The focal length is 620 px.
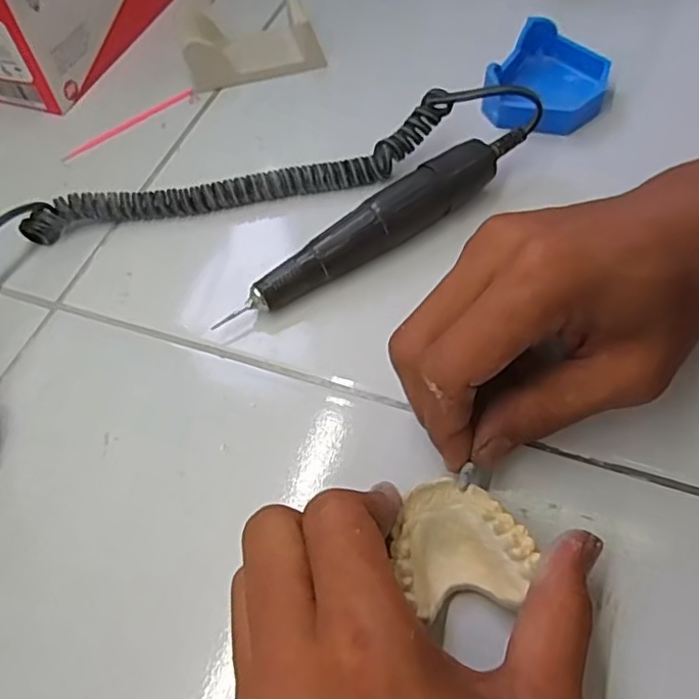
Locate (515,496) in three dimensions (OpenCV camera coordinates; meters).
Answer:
(0.068, 0.060, 0.252)

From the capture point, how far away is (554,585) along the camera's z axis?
200mm

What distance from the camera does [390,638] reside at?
0.158 meters

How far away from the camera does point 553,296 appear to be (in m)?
0.203

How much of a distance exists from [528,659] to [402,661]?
0.165 ft

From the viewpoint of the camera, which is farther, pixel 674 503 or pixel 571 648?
pixel 674 503

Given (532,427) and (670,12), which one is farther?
(670,12)

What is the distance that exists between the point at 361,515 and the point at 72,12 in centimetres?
36.8

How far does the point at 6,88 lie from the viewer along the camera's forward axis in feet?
1.301

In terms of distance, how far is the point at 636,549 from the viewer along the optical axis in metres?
0.237

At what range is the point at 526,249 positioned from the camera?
20.7 cm

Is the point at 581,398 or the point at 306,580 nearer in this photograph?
the point at 306,580

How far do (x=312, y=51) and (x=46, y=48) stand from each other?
0.164 metres

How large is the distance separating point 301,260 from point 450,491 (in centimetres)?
13.2

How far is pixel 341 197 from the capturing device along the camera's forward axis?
354mm

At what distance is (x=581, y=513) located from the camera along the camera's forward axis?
0.247 m

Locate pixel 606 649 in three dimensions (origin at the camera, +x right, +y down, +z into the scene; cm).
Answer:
(9.2, 10.8, 22.0)

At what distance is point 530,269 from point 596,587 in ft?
0.405

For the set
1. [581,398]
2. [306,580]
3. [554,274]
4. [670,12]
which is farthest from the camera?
[670,12]

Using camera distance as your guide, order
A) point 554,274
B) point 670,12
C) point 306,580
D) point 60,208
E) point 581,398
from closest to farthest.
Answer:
1. point 306,580
2. point 554,274
3. point 581,398
4. point 60,208
5. point 670,12

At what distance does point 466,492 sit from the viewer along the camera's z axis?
231 millimetres

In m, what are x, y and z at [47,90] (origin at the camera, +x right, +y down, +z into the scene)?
(-0.192, -0.164, 0.390)

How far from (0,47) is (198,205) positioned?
0.164 m
